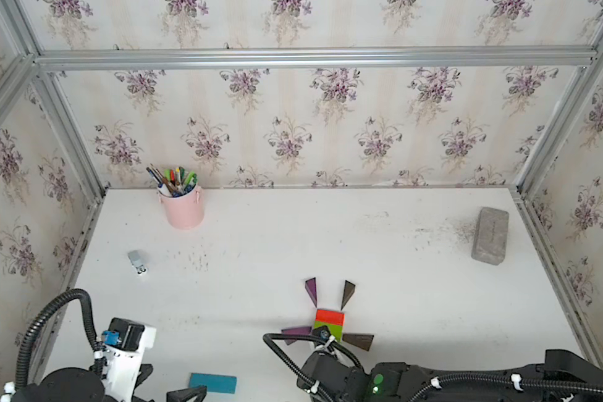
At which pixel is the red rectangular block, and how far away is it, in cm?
(323, 316), 96.1 cm
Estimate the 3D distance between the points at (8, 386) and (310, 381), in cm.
35.9
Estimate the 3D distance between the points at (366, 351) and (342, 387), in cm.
29.9
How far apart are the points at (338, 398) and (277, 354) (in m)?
0.10
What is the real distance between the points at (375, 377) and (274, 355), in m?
0.14
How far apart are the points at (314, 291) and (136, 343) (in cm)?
52.9
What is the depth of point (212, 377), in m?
0.88
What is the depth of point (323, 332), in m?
0.75
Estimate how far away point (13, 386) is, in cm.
39.8
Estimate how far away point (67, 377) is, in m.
0.42
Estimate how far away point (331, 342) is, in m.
0.74
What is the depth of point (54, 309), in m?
0.40
